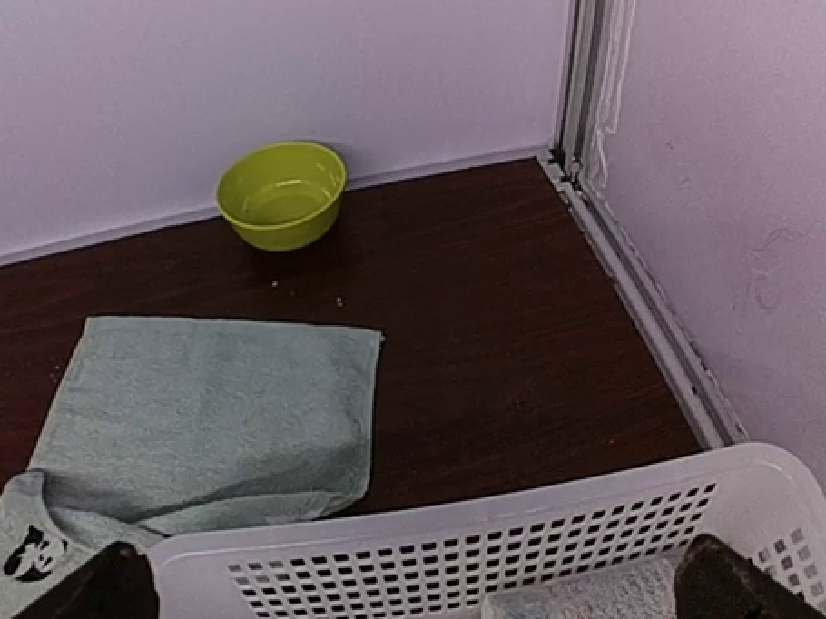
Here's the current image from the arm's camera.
(1) Relative to the gripper, how far over to the left or right is the white basket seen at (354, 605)?
Solution: 3cm to the left
(2) How far does the camera sit from the towel seen at (189, 423)?
Solution: About 41cm
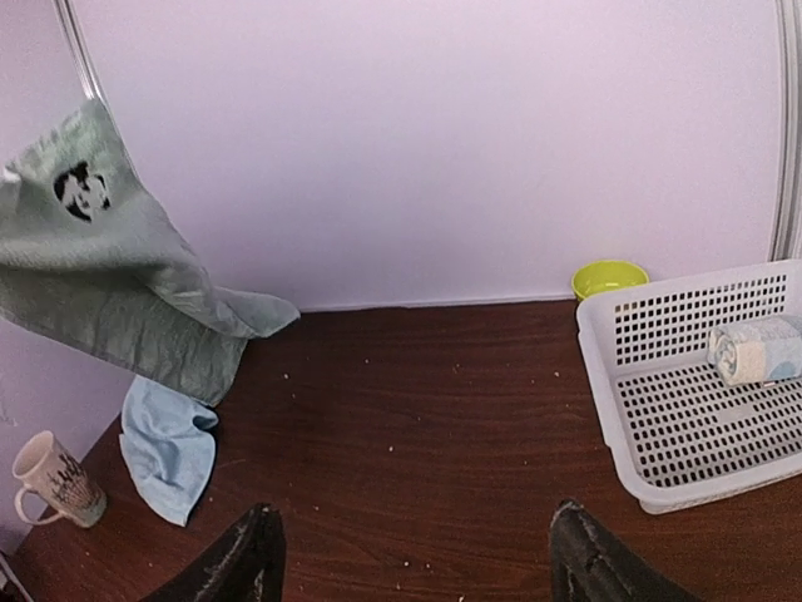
(3) Relative to the gripper, how far over to the left or right is the white basket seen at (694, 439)?
Solution: 30cm to the right
(4) How far does the camera sit from the white basket?
Solution: About 36cm
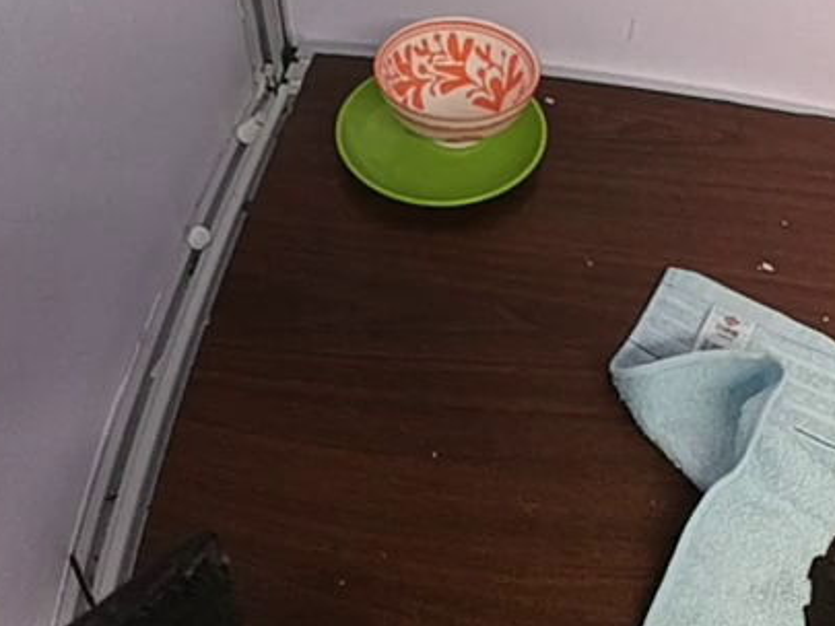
(5) Relative to the gripper, how far over to the left or right is the towel seen at (753, 400)?
Solution: 12cm to the right
(6) How far does the camera sit from the towel seen at (753, 400)?
Solution: About 35cm
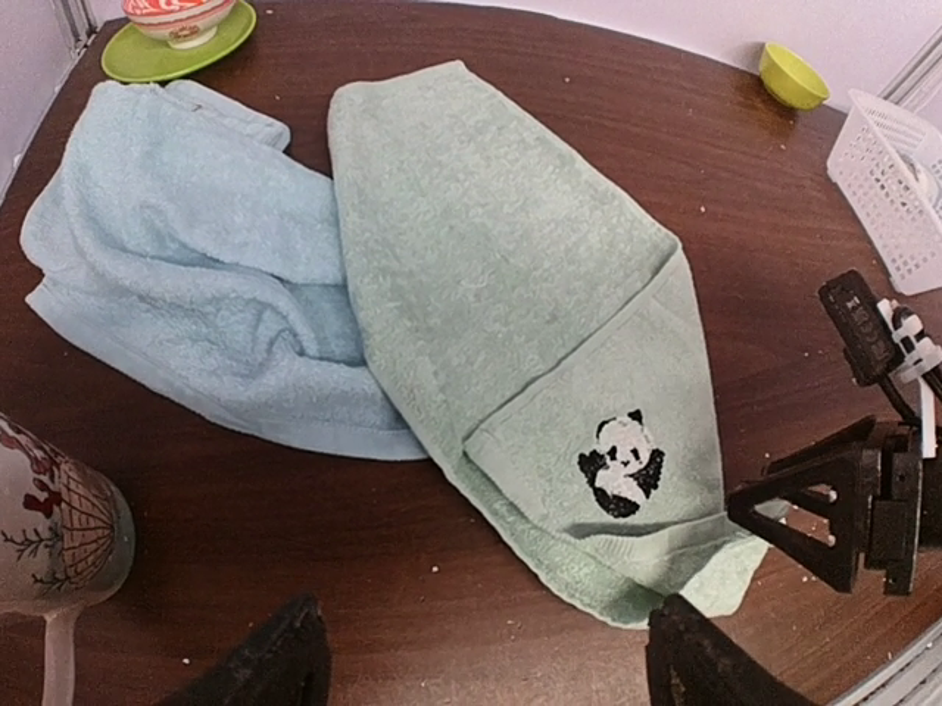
(7) Relative to the gripper, how far over to the left or right is the green towel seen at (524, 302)?
Solution: 2cm to the right
(8) How far does the camera sit from the green towel?
Solution: About 31cm
